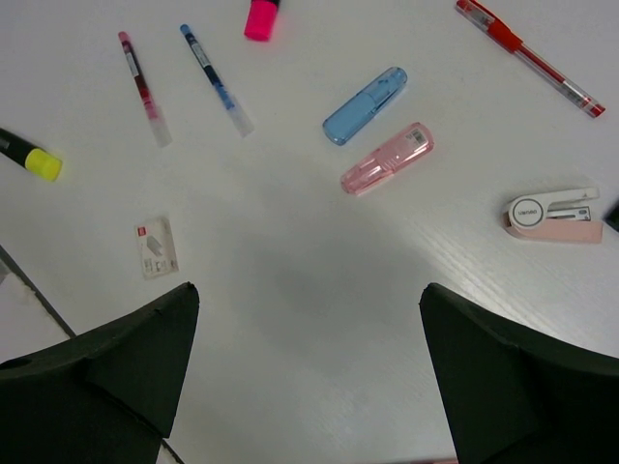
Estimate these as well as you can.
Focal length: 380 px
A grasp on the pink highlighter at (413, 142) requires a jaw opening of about 2.6 centimeters.
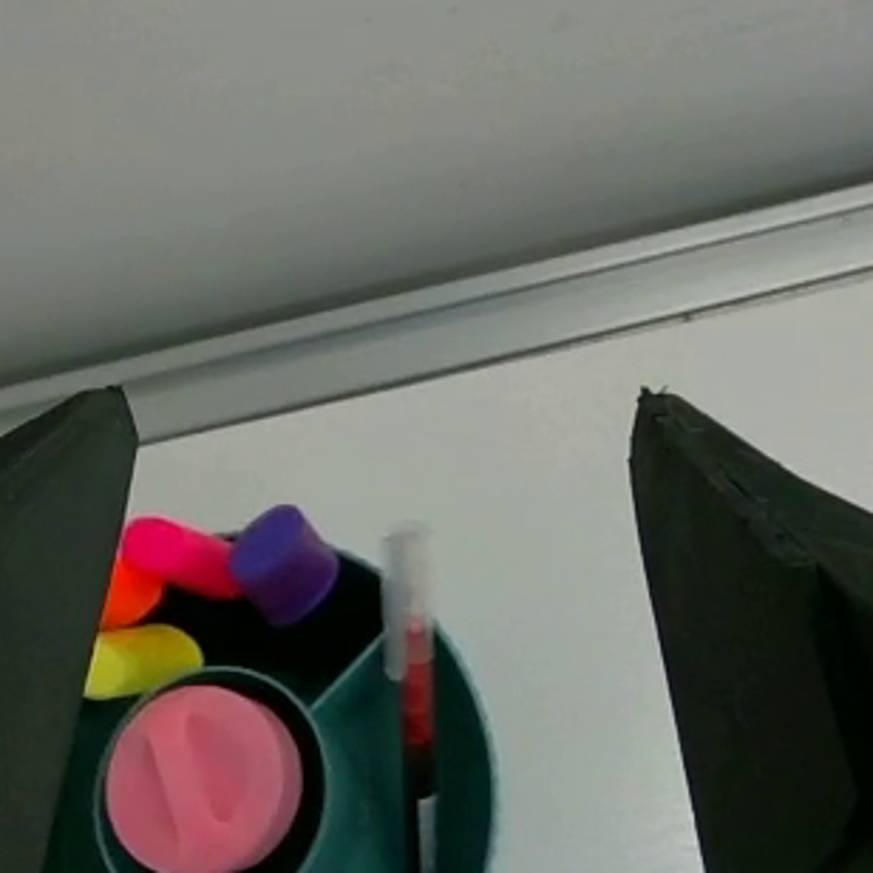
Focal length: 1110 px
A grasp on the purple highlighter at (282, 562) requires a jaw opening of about 3.0 centimeters.
